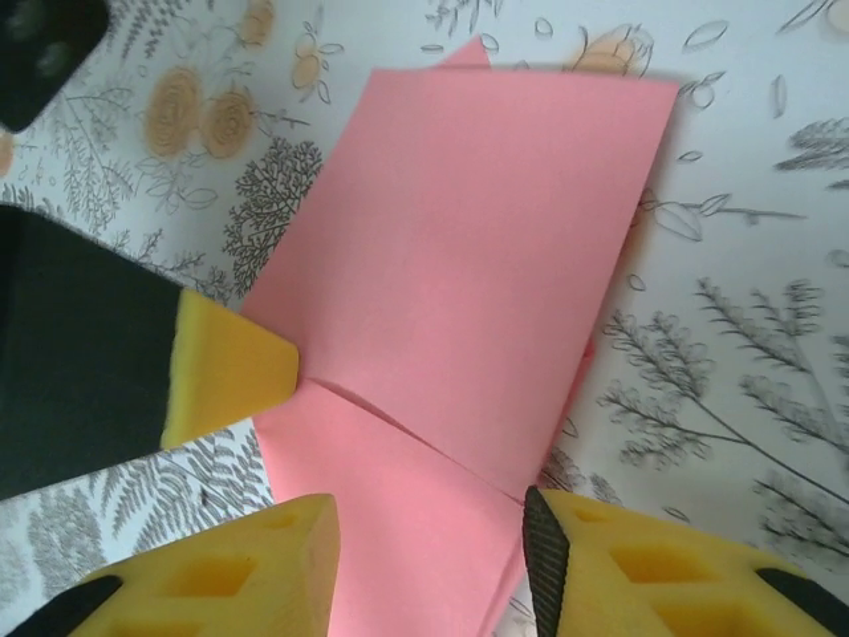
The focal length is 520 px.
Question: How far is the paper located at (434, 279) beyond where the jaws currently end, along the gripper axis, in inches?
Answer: Around 2.4 in to go.

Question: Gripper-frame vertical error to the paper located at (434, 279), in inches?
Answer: Move 0.9 in up.

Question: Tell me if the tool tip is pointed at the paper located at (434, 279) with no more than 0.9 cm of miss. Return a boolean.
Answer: false

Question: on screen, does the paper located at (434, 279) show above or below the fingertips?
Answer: In the photo, the paper located at (434, 279) is above the fingertips.

